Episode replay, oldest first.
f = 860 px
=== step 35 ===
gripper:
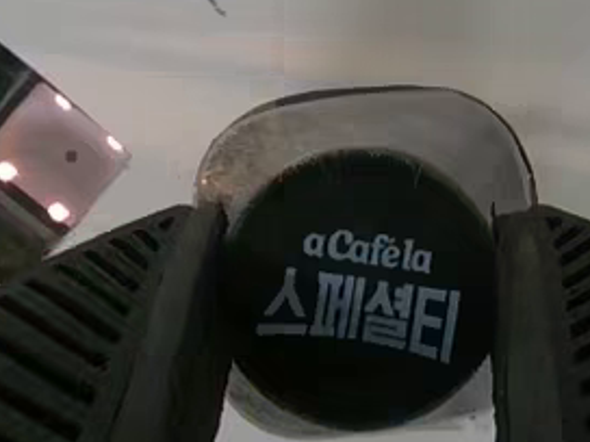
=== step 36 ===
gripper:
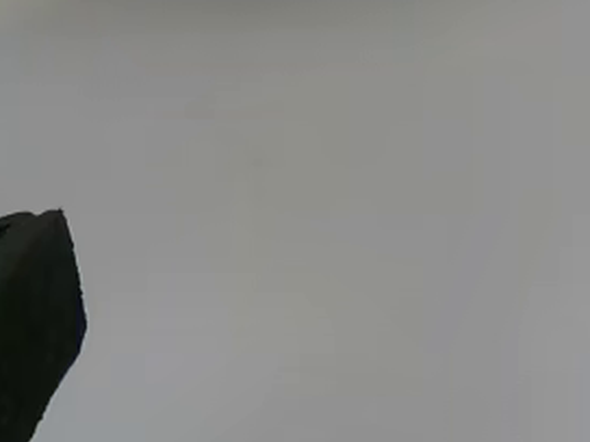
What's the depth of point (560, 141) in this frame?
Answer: 31.4 centimeters
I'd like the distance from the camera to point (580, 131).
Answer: 31.3 centimeters
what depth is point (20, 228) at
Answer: 11.3 centimeters
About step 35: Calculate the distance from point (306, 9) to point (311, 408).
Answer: 18.6 centimeters
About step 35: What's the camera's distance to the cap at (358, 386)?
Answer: 11.2 centimeters
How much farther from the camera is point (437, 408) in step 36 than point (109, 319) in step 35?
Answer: 21.7 centimeters
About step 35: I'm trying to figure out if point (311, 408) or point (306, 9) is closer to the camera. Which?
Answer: Point (311, 408)
